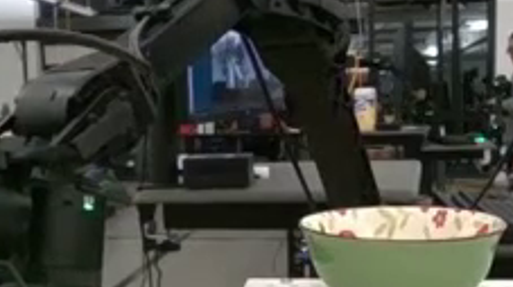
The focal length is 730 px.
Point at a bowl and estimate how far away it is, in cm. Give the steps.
Position in the image: (389, 251)
Opposite edges: (314, 266), (494, 250)
Apparent span = sqrt((494 - 314)**2 + (266 - 250)**2) = 181 px
Physical span ~ 10.4 cm
Distance from the camera = focal length * physical span / apparent span = 730 * 10.4 / 181 = 41.9 cm
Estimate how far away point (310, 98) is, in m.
0.639
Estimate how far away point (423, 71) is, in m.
5.072
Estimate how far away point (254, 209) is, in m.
1.194
